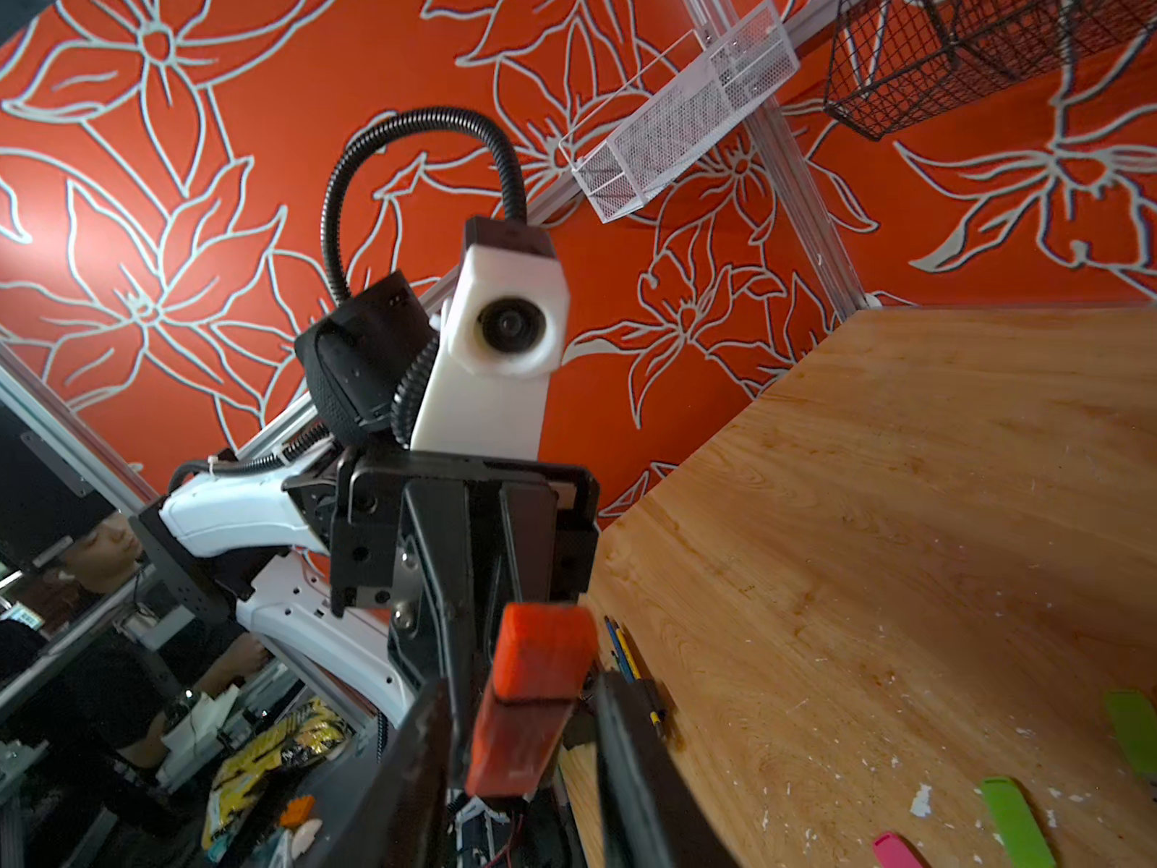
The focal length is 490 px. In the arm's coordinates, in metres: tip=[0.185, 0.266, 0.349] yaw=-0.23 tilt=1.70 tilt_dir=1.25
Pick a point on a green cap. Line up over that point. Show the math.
Green cap: pixel (1018, 822)
Where the gripper would land: (531, 705)
Offset right in the picture ≈ 0.100 m
Offset up in the picture ≈ 0.121 m (measured parallel to the ground, though from here the point appears below the landing spot)
Picture right, in the arm's axes = (cos(yaw), sin(yaw)) = (cos(-0.23), sin(-0.23)) = (0.974, -0.228)
Picture up, in the arm's axes = (-sin(yaw), cos(yaw)) = (0.228, 0.974)
Move = offset right × picture right + offset up × picture up = 0.100 × (0.974, -0.228) + 0.121 × (0.228, 0.974) = (0.125, 0.095) m
Goal = tip + move = (0.185, 0.266) + (0.125, 0.095) = (0.310, 0.361) m
Distance to move = √(0.125² + 0.095²) = 0.157 m
Already lined up (within 0.02 m)? 0.157 ≥ 0.02, so no
